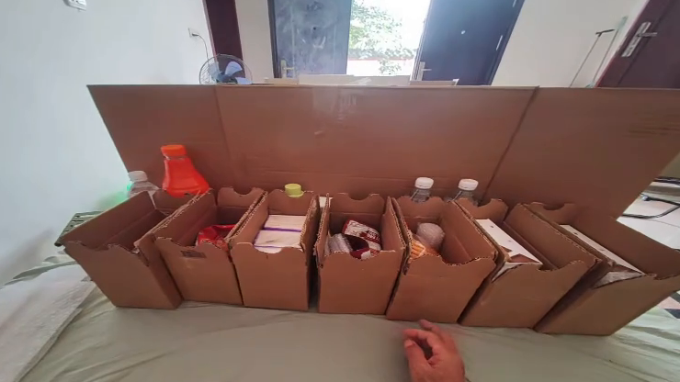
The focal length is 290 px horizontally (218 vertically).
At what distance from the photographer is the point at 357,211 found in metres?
0.59

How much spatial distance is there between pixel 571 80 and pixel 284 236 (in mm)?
4507

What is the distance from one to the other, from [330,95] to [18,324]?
2.323ft

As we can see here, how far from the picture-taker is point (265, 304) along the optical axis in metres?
0.45

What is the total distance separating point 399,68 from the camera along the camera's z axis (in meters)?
8.25

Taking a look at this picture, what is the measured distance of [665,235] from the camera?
2177 mm

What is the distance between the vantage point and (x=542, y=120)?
1.820 ft

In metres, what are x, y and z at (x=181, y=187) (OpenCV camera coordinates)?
(-0.326, -0.007, 0.578)

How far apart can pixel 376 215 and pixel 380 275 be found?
8.21 inches

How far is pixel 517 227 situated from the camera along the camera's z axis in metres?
0.54

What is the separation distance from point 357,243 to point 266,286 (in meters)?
0.19

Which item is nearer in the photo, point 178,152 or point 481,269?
point 481,269

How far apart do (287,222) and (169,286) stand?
10.13 inches

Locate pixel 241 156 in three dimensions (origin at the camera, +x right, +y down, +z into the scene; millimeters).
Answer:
(-212, -93, 629)

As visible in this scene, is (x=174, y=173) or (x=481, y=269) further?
(x=174, y=173)

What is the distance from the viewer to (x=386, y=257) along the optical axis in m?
0.39

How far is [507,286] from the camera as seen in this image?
38.4 cm

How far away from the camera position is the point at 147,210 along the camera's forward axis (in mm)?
559

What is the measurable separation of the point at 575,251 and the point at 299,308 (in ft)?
1.37

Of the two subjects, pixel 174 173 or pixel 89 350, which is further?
pixel 174 173

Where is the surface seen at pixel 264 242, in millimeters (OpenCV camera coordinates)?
(-133, 120, 485)
